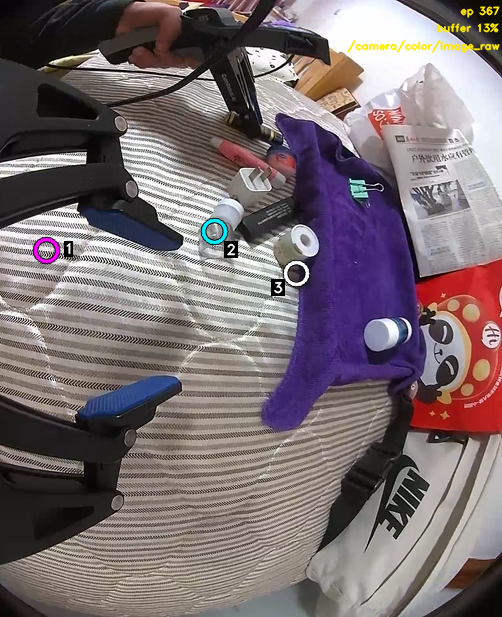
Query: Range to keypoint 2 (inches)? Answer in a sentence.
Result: The distance from the camera to keypoint 2 is 7.0 inches.
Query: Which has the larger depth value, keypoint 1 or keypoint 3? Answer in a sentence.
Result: Of keypoint 1 and keypoint 3, the camera is farther from keypoint 3.
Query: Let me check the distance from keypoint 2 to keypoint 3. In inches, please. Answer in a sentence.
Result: The 3D distance between keypoint 2 and keypoint 3 comes to 3.4 inches.
